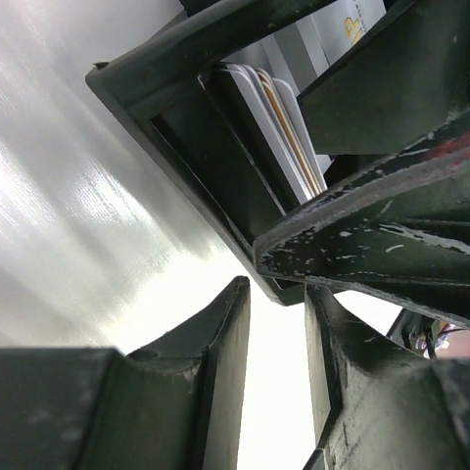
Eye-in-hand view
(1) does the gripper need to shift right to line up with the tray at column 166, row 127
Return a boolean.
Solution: false
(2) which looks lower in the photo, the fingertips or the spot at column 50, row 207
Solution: the fingertips
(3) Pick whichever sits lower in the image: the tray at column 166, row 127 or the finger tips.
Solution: the finger tips
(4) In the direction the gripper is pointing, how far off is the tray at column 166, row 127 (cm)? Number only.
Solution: 1.0
